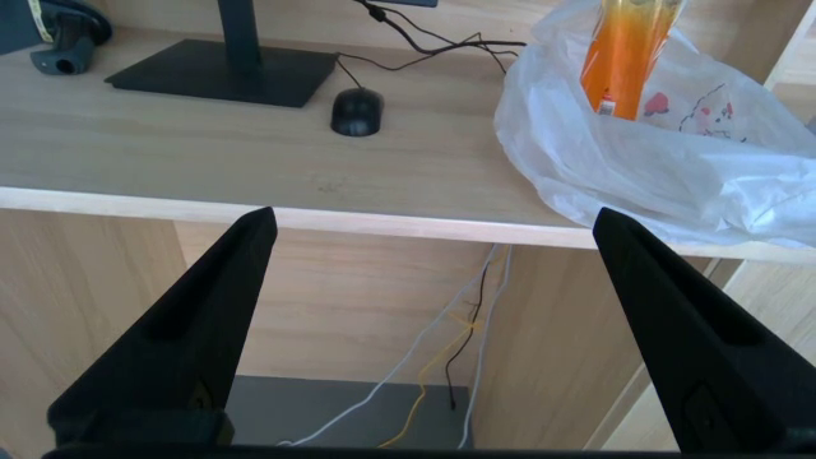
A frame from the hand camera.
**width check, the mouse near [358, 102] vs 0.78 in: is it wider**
Yes.

